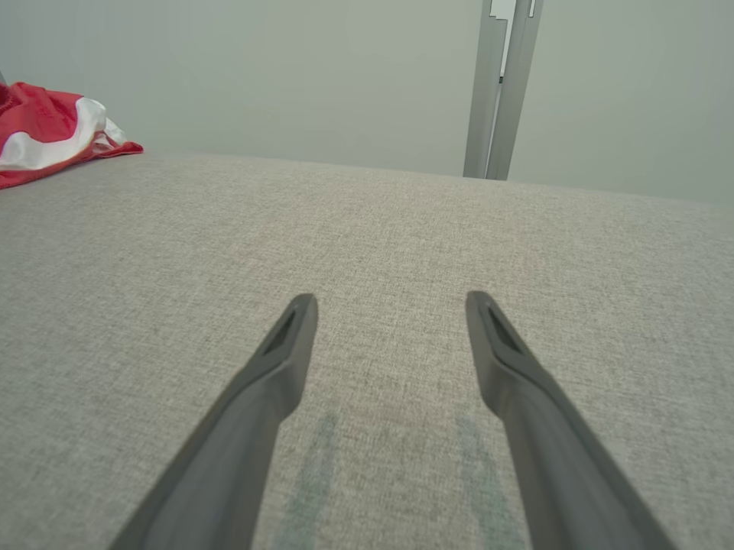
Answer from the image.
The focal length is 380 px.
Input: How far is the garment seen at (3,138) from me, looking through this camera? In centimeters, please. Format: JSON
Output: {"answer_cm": 31.3}
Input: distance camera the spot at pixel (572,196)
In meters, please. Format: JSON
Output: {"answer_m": 0.290}
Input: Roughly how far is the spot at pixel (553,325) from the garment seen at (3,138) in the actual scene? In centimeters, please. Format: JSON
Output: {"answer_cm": 44.2}
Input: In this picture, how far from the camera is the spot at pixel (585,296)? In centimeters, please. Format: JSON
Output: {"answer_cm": 17.9}
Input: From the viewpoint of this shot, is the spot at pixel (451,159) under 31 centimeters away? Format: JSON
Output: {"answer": false}
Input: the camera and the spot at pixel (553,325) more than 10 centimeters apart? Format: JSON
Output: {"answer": true}
